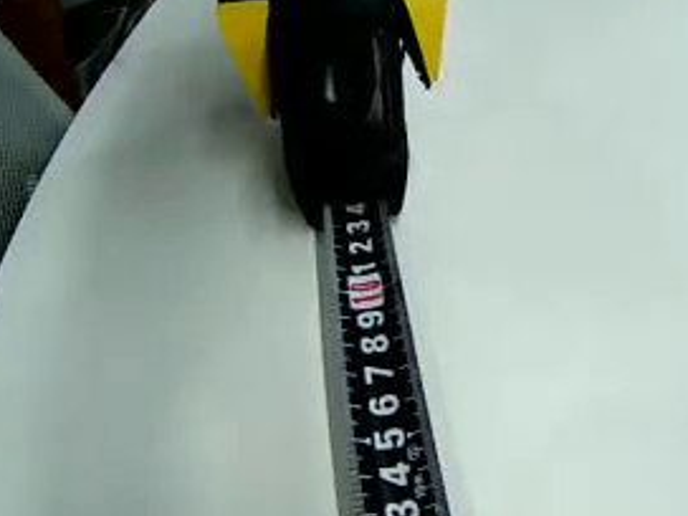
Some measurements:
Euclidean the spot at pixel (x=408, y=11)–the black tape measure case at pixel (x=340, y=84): 5.1 cm
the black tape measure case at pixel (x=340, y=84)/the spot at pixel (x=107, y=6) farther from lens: the spot at pixel (x=107, y=6)
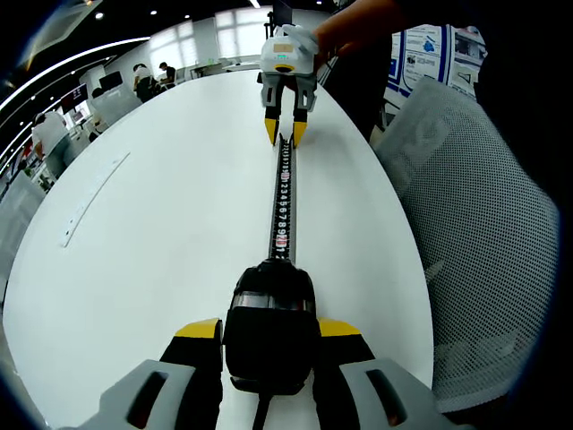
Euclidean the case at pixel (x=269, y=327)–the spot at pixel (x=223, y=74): 160.7 cm
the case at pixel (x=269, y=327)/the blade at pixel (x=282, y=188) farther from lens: the blade
